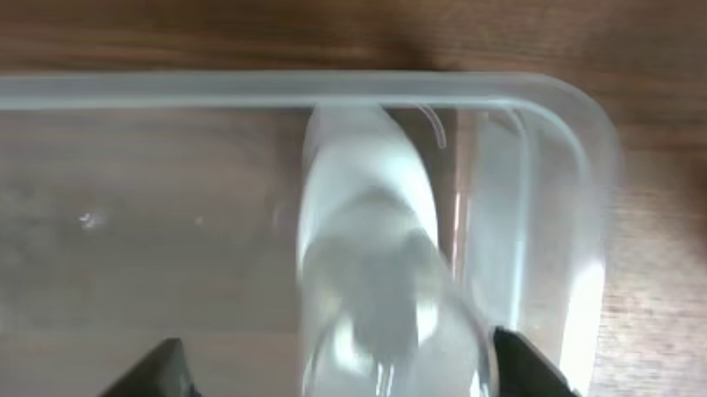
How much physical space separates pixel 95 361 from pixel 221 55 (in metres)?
0.152

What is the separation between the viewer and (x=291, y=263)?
0.242 meters

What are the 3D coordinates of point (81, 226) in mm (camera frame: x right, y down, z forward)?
(-115, 12, 234)

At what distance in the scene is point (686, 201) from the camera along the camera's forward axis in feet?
0.784

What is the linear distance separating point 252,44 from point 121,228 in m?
0.096

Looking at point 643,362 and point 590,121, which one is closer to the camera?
point 590,121

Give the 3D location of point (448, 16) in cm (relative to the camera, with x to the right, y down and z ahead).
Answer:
(3.6, -6.8, 21.2)

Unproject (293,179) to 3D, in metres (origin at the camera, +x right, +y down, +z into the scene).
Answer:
(-0.025, -0.008, 0.230)

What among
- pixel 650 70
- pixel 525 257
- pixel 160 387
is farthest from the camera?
pixel 525 257

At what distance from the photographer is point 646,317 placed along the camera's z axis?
10.06 inches

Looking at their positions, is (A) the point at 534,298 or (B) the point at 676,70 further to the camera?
(A) the point at 534,298

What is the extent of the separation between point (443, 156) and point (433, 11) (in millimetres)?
57

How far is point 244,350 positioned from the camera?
0.255m

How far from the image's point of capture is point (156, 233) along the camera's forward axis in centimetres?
23.6

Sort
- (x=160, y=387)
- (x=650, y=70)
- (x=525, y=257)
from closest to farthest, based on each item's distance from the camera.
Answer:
(x=160, y=387) < (x=650, y=70) < (x=525, y=257)

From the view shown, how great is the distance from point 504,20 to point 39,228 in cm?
20.7

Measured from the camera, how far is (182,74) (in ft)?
0.704

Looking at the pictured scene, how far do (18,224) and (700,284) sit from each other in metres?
0.290

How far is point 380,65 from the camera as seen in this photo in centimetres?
21.7

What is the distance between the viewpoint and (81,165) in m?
0.225

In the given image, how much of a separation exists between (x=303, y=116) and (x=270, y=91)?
0.053ft

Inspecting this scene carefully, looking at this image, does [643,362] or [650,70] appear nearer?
[650,70]

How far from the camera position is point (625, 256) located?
0.246m
